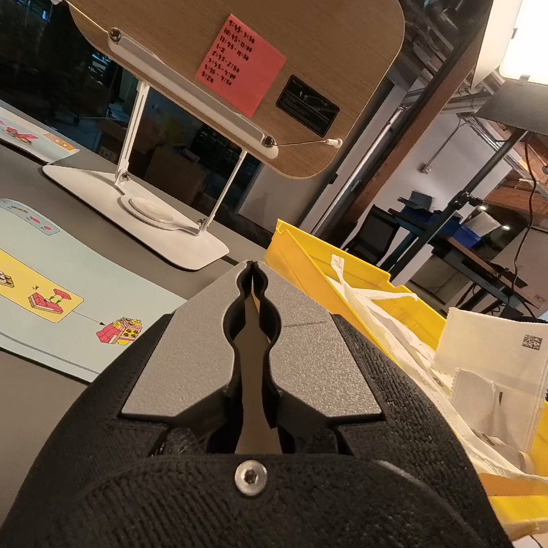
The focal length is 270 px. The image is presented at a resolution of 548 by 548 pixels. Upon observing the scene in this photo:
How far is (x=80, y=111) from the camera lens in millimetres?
3235

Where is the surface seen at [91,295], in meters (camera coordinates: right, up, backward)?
(-0.140, -0.016, -0.198)

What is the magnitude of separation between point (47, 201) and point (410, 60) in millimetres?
4433

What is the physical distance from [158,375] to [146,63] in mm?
356

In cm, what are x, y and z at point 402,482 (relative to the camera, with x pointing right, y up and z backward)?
(2.3, -3.8, -5.0)

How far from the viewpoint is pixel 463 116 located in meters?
4.410

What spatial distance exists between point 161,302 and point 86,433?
195 millimetres

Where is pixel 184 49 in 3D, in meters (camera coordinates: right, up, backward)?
(-0.103, 0.253, -0.317)

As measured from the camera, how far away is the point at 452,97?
3466 millimetres

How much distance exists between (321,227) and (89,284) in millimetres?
4320

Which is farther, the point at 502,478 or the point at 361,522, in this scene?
the point at 502,478

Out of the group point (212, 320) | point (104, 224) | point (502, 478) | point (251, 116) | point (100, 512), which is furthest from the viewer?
point (251, 116)

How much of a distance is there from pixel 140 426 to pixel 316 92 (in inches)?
15.35

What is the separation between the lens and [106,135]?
2544mm

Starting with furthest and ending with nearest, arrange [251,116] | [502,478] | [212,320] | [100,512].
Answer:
1. [251,116]
2. [502,478]
3. [212,320]
4. [100,512]

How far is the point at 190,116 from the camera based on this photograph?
3697 millimetres

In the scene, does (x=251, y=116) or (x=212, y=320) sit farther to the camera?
(x=251, y=116)

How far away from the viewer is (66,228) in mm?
248

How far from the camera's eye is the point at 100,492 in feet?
0.144

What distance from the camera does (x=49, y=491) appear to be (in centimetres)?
4.7

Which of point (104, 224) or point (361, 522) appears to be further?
point (104, 224)

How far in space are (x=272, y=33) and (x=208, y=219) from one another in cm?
23.1

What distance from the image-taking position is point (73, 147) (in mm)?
432
